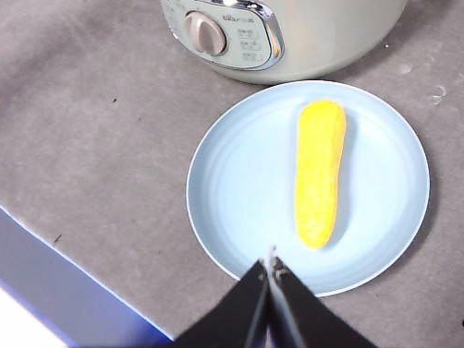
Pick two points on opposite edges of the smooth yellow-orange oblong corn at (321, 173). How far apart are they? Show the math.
Actual span ≈ 3.3 cm
Edges: (296, 172), (338, 174)
Span in pixels = √((338 − 296)² + (174 − 172)²) = 42 px
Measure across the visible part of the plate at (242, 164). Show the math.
Actual span ≈ 19.8 cm
Edges: (191, 160), (425, 209)
Span in pixels = √((425 − 191)² + (209 − 160)²) = 239 px
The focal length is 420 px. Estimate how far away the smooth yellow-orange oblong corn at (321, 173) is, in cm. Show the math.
Depth = focal length × actual span / span in pixels = 420 × 3.3 / 42 = 33.0 cm
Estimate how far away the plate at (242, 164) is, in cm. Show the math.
Depth = focal length × actual span / span in pixels = 420 × 19.8 / 239 = 34.8 cm
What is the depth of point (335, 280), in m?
0.313
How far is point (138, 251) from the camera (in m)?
0.364
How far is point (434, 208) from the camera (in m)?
0.338
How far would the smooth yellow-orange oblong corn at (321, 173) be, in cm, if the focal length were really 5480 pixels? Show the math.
Depth = focal length × actual span / span in pixels = 5480 × 3.3 / 42 = 430.6 cm
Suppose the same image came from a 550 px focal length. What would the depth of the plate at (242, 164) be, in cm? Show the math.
Depth = focal length × actual span / span in pixels = 550 × 19.8 / 239 = 45.6 cm
